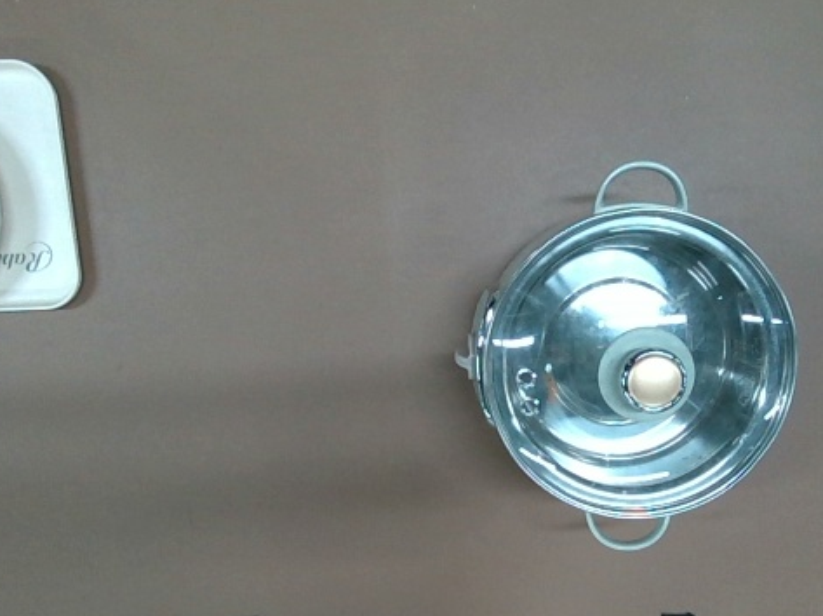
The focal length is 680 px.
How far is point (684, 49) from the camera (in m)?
0.60
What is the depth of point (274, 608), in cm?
68.8
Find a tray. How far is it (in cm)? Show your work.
Position in the image: (42, 188)
Edge pixels: (13, 60), (13, 310)
Span in pixels = 310 - 60 = 250 px
Actual span ~ 22.3 cm
Depth = focal length * actual span / span in pixels = 680 * 22.3 / 250 = 60.7 cm
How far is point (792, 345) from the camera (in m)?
0.52
